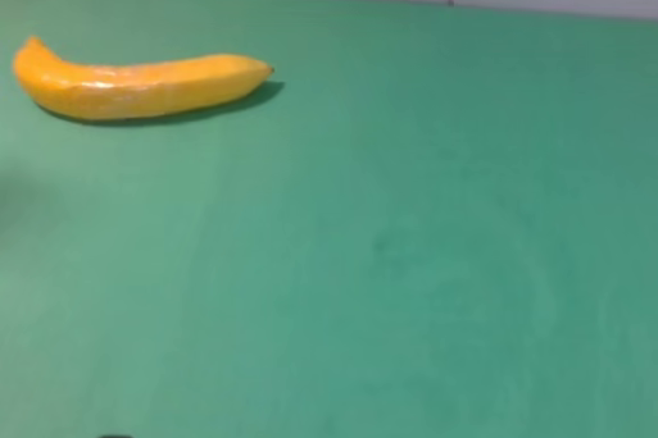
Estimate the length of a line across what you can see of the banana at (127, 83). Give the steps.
Actual span ≈ 16.0 cm
Edges: (16, 74), (243, 94)
Span in the image = sqrt((243 - 16)^2 + (94 - 74)^2) = 228 px
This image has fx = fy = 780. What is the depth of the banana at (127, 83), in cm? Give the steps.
Depth = focal length * actual span / span in the image = 780 * 16.0 / 228 = 54.7 cm
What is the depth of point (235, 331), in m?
0.445
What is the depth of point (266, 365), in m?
0.429
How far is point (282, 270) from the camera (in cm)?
47.4
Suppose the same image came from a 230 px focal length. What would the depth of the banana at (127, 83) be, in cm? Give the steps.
Depth = focal length * actual span / span in the image = 230 * 16.0 / 228 = 16.1 cm
